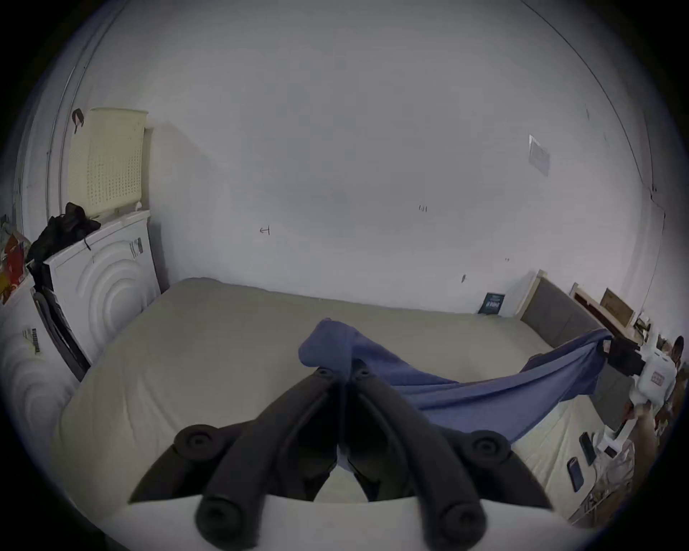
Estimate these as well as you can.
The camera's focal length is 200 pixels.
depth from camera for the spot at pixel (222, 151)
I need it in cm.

~64.3 cm.

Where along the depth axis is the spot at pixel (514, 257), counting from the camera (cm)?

~90.6 cm.

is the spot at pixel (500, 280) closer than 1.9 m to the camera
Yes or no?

Yes.

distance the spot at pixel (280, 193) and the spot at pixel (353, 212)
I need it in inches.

~12.0 in.

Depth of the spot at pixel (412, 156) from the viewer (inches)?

~27.4 in.

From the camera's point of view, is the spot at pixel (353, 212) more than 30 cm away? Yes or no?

Yes.

